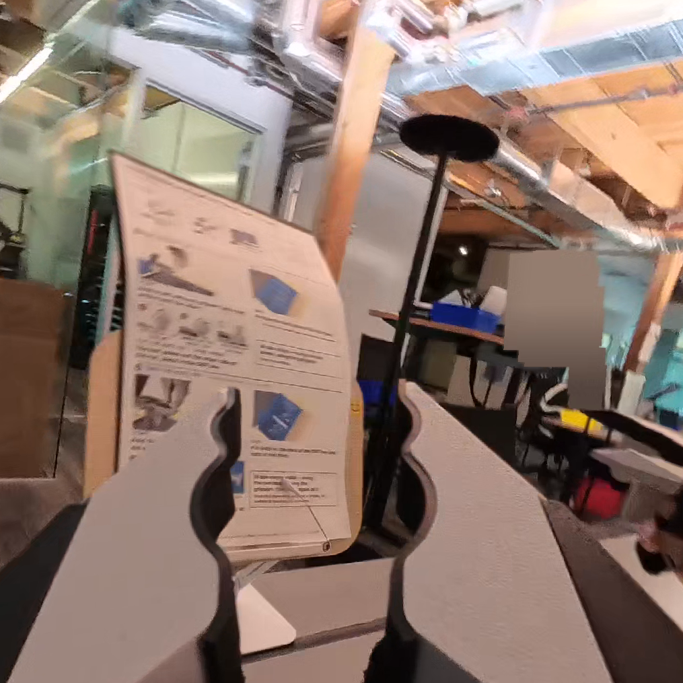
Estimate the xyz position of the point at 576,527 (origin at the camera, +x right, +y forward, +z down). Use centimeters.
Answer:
(3.8, 8.5, 3.1)

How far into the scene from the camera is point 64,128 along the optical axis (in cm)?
448.4

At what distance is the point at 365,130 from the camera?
11.381 ft

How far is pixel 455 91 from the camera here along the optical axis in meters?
5.460

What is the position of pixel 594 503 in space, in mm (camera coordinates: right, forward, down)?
(2171, 4547, 1438)

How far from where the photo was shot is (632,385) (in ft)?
12.284

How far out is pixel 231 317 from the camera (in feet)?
1.961

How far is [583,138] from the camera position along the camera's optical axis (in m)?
5.048

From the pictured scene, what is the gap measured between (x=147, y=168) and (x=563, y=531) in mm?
649

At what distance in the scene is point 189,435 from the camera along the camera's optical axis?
109 mm

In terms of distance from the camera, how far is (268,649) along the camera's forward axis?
0.586 m

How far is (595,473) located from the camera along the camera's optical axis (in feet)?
13.928

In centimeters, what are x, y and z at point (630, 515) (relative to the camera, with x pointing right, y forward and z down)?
(23.5, 42.9, 14.5)
